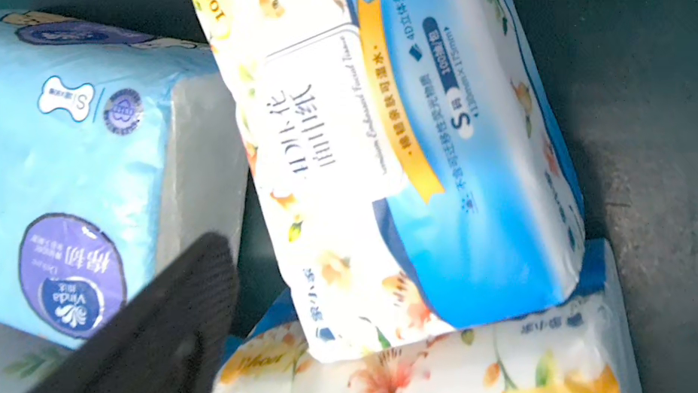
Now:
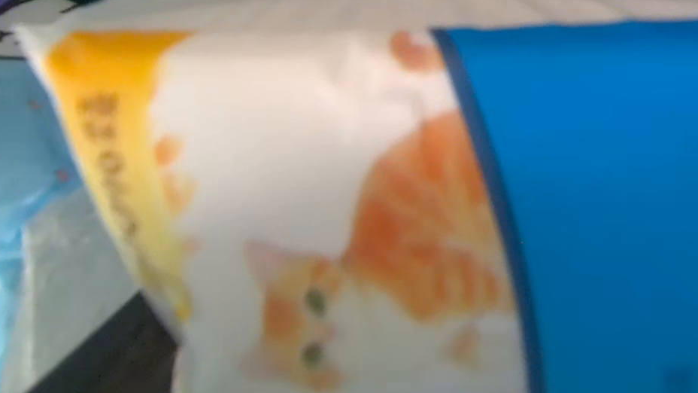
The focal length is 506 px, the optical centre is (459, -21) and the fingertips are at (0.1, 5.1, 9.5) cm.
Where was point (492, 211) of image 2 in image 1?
out of view
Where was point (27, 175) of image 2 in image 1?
[170, 68]
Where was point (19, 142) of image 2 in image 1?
[165, 60]
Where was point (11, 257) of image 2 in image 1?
[166, 104]
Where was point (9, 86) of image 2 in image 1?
[157, 50]
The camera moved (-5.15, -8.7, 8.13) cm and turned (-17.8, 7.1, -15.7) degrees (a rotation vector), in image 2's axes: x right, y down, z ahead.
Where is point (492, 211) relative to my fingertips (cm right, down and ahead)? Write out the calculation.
Same point in image 1: out of view, so can't triangulate
Depth by eye ≈ 5.2 cm
Right of the camera ≈ 0.3 cm
Down from the camera ≈ 2.2 cm
From the fingertips = (right, down, depth) − fingertips = (0.3, 2.2, 5.2) − (0.1, 5.1, 9.5) = (0.2, -2.9, -4.3) cm
Between the fingers? no
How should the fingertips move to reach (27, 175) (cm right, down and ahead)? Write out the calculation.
Same point in image 1: (170, 68)
Lens distortion: small
Without the rotation = (170, 68) rotated by (17.8, -7.1, 15.7) degrees = (81, -188)
Disparity in y = -188 − 175 = -363 px
Pixels from centre = -188 − (-21) = -167 px
Depth = (focal length × move down − pixels from centre × move ahead) ÷ disparity = (506 × (-8.7) − (-167) × 8.13) ÷ (-363) = (-4402.2 − (-1357.71)) ÷ (-363) = -3044.49 ÷ (-363) = 8.4 cm
Right of the camera ≈ -7.2 cm
Down from the camera ≈ 3.0 cm
From the fingertips = (right, down, depth) − fingertips = (-7.2, 3.0, 8.4) − (0.1, 5.1, 9.5) = (-7.3, -2.1, -1.1) cm
Between the fingers? no
